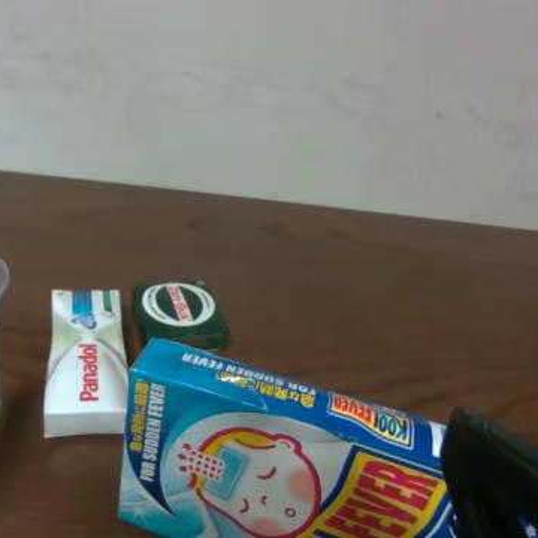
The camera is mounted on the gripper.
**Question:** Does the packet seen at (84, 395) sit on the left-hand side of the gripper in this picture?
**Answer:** yes

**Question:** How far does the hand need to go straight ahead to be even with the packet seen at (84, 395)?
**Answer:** 15.2 centimeters ahead.

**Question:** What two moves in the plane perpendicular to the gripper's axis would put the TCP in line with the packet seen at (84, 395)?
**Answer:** Go 6.9 centimeters to the left and 11.3 centimeters down.

